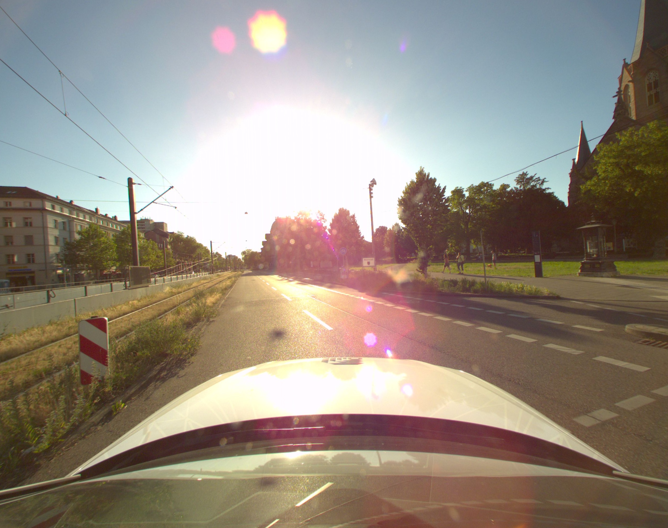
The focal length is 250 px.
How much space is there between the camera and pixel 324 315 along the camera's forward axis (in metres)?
7.87

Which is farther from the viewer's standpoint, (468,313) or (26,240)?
(26,240)

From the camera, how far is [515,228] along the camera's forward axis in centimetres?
4164

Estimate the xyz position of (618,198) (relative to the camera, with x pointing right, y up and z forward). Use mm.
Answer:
(31259, 7044, 27970)

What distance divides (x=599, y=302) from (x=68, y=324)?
1704 centimetres

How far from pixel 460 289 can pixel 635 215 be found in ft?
108

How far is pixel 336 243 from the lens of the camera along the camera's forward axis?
93.3ft

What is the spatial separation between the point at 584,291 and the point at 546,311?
5093 millimetres

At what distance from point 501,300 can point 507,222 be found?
41.4 metres

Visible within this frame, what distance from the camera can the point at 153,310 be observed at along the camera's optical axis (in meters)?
10.2

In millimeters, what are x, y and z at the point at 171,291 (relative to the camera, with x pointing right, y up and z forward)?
(-12073, -2056, 18028)

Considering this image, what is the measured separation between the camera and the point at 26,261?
4698cm

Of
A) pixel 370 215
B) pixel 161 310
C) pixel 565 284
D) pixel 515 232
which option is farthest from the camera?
pixel 515 232

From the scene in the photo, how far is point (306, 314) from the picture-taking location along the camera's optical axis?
7.98 m

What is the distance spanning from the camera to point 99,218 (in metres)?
64.9

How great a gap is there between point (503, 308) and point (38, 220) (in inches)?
2935

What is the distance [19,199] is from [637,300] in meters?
80.9

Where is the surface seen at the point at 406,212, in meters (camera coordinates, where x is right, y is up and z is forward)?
(4.20, 3.06, 15.42)

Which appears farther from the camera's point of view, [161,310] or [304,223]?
[304,223]

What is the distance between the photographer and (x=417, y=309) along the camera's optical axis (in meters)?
8.32

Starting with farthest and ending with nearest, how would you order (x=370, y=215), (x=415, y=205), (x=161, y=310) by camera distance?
(x=370, y=215) > (x=415, y=205) > (x=161, y=310)

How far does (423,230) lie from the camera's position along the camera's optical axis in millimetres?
15318

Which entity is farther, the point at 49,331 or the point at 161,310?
the point at 161,310
